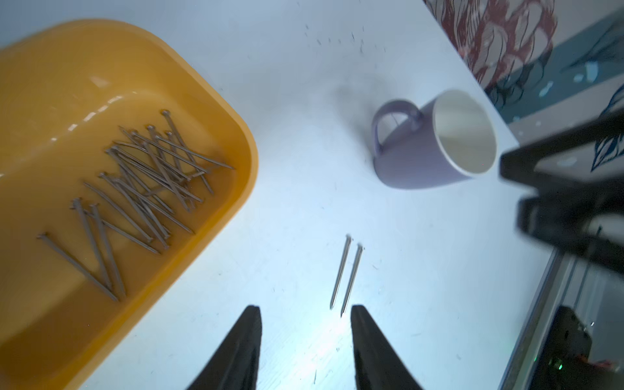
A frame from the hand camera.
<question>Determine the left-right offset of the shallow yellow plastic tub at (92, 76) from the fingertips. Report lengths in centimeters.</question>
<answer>Left by 17.2 cm.</answer>
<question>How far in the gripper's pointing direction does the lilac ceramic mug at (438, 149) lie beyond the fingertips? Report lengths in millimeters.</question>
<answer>119 mm.</answer>
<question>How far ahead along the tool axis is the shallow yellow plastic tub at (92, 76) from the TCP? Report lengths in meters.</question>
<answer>0.130 m.</answer>
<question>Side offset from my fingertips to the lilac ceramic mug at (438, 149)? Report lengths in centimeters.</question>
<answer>Right by 11.1 cm.</answer>
